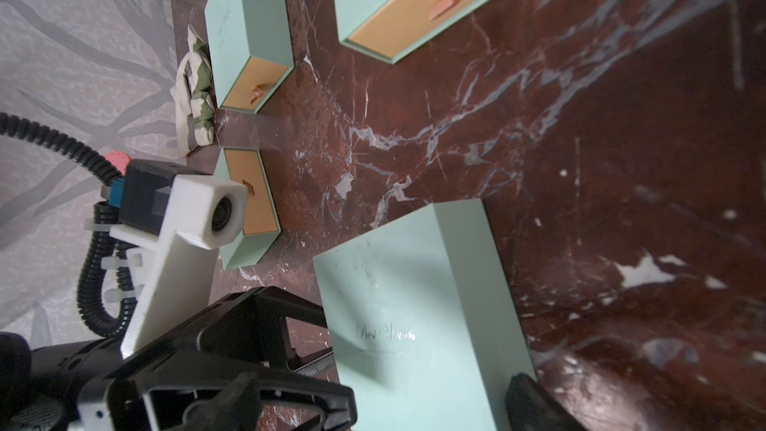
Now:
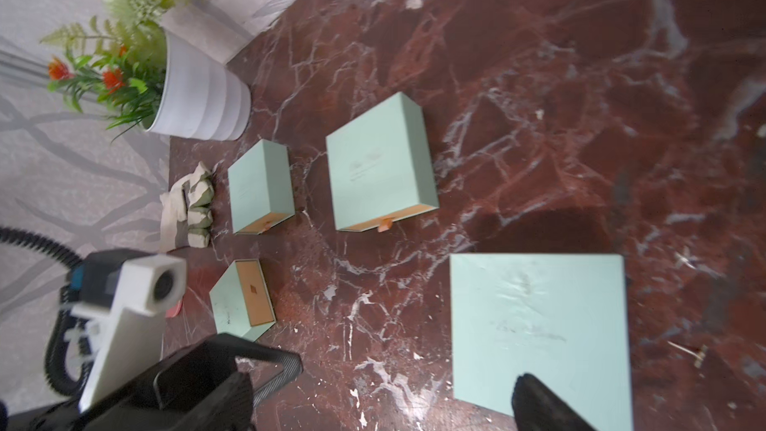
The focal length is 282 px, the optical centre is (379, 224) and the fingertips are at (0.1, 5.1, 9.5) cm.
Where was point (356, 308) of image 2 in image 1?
[382, 210]
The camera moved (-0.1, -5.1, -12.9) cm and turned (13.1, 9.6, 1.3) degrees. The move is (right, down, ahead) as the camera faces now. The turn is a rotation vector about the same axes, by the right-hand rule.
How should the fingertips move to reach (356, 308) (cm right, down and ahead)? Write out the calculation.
Match in image 1: (382, 210)
Lens distortion: small, but non-square pixels can throw off triangulation
Estimated depth ≈ 29.4 cm
Right of the camera ≈ -2.5 cm
Down from the camera ≈ 8.2 cm
From the fingertips = (right, down, depth) - fingertips = (-2.5, 8.2, 29.4) - (0.1, 5.1, 9.5) = (-2.6, 3.1, 19.9) cm
Between the fingers? no
